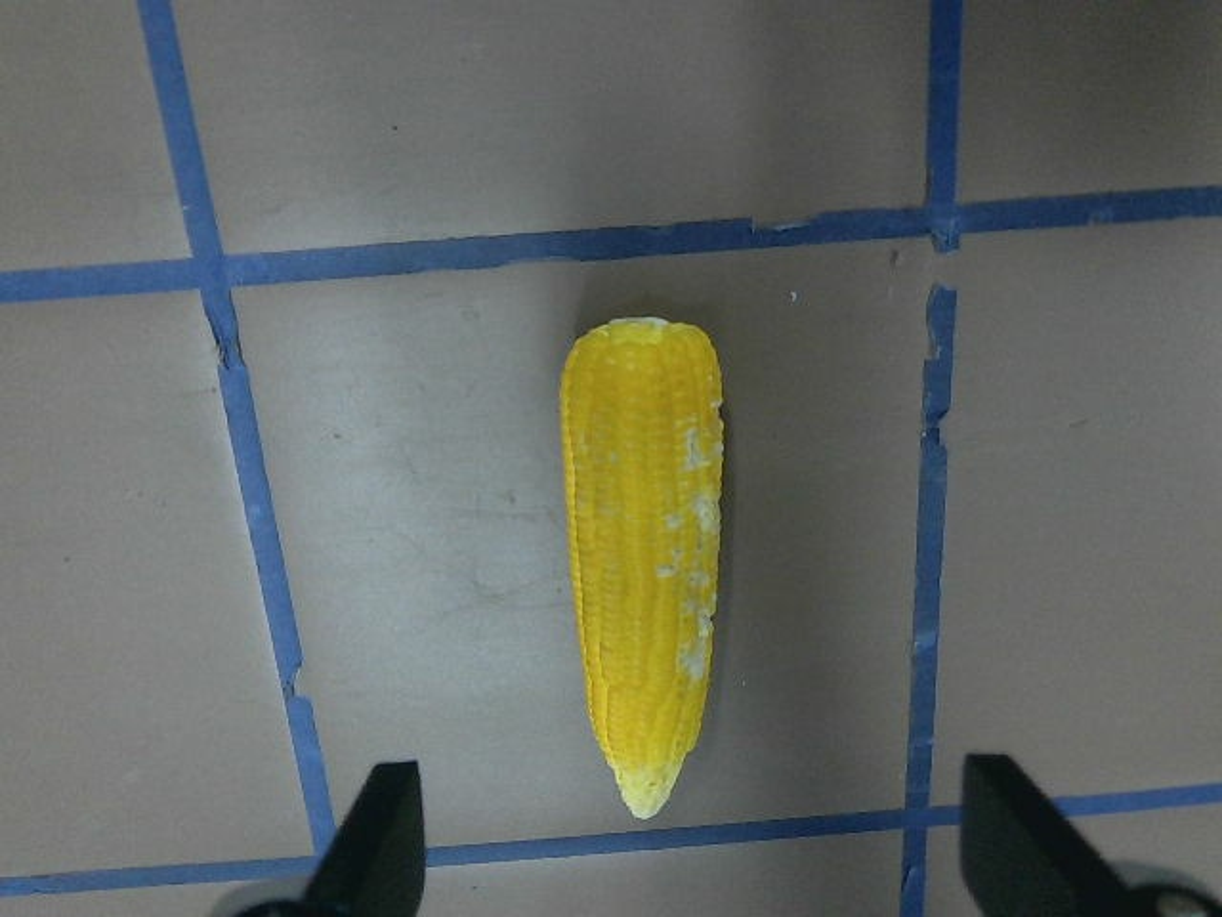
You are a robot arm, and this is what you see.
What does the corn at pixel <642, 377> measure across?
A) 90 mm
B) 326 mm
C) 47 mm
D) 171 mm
C
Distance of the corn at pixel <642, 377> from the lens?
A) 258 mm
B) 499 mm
A
